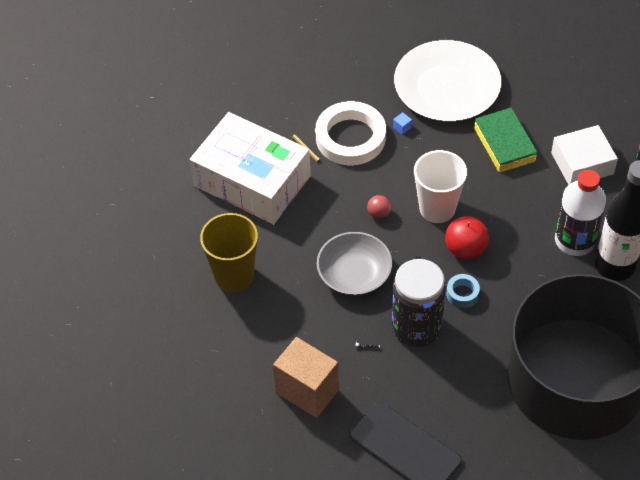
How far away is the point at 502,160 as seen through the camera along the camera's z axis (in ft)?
7.159

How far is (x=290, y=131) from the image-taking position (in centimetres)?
225.7

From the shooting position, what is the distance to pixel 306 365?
191.8 centimetres

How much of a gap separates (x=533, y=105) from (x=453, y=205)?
0.273 meters

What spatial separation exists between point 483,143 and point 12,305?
2.525 feet

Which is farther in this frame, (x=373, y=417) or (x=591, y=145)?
(x=591, y=145)

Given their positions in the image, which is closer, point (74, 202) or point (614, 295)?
point (614, 295)

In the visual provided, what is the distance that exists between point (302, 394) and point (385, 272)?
25.0 centimetres

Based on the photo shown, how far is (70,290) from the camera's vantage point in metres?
2.092

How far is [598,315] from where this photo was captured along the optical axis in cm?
201.5

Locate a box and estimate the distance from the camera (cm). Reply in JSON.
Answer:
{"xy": [306, 377], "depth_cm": 190.7}

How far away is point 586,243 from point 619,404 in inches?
12.19

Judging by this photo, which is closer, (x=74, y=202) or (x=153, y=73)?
(x=74, y=202)

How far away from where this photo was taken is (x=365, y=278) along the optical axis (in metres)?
2.088

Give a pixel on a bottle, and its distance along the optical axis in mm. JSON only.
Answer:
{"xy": [580, 215], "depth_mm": 2025}

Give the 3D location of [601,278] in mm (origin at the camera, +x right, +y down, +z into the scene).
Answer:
(389, 53, 1946)

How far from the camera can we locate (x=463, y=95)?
7.502ft

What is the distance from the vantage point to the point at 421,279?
1936mm

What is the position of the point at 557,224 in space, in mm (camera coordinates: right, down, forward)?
(355, -23, 2105)
